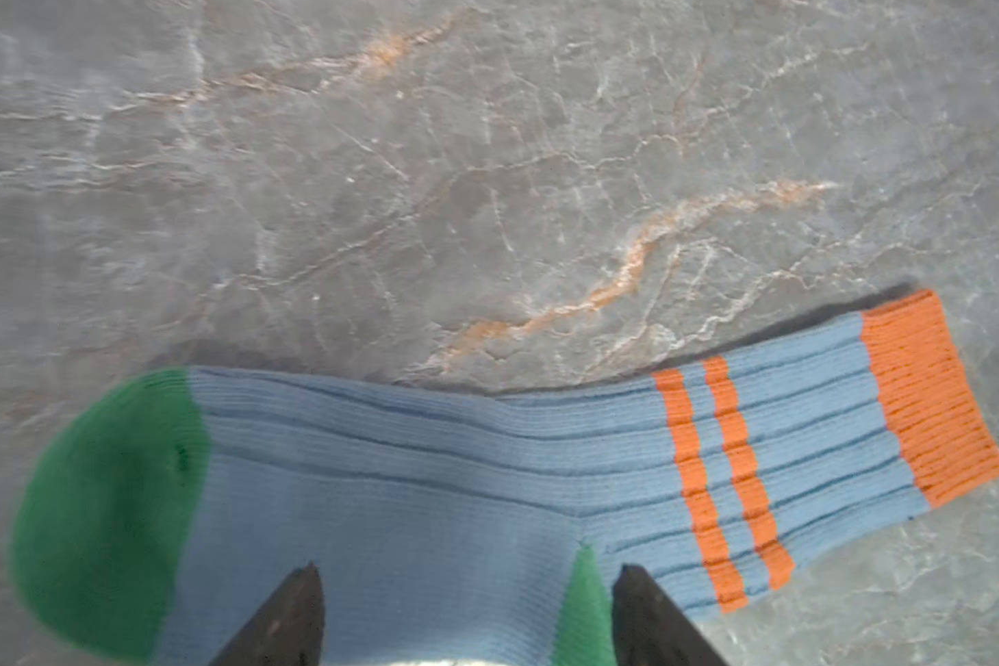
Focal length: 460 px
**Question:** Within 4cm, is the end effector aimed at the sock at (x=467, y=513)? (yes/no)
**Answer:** Yes.

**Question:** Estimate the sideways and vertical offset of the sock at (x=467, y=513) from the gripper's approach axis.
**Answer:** Shift 0.3cm right and 2.3cm down.

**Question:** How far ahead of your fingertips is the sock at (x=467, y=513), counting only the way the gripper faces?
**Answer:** 4.2cm ahead.

